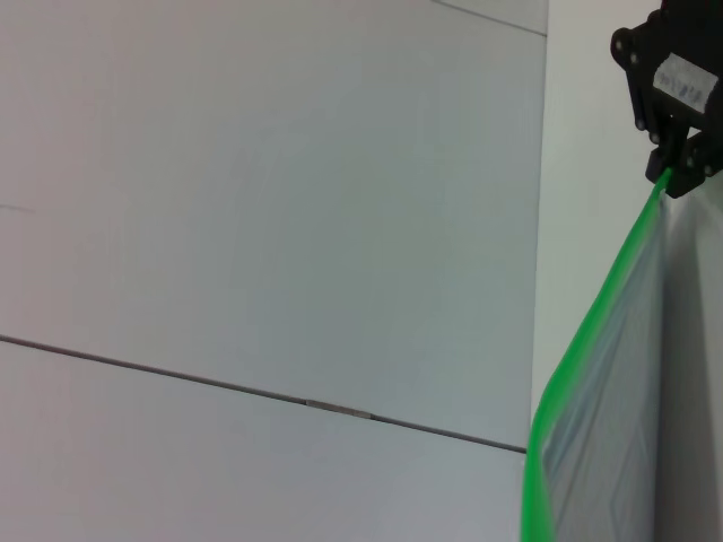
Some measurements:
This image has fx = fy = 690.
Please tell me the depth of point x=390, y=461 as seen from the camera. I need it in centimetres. 45.6 cm
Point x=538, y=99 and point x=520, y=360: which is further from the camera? point x=538, y=99
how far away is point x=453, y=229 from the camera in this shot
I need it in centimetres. 53.0 cm
